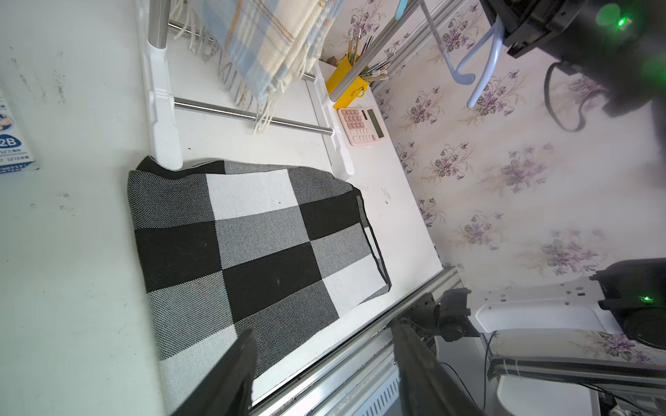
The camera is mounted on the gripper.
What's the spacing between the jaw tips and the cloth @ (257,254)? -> around 31.9 cm
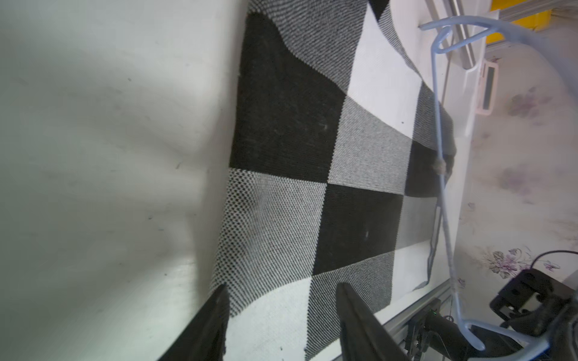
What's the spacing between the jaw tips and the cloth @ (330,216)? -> around 9.3 cm
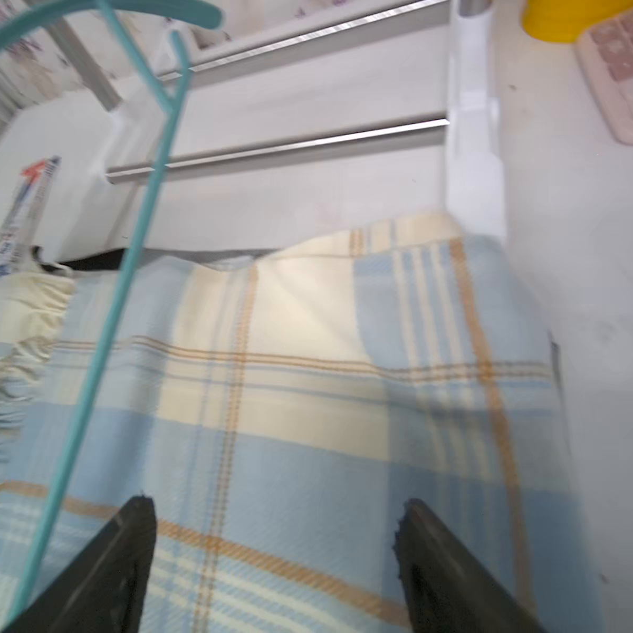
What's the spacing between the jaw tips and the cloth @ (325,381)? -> around 11.3 cm
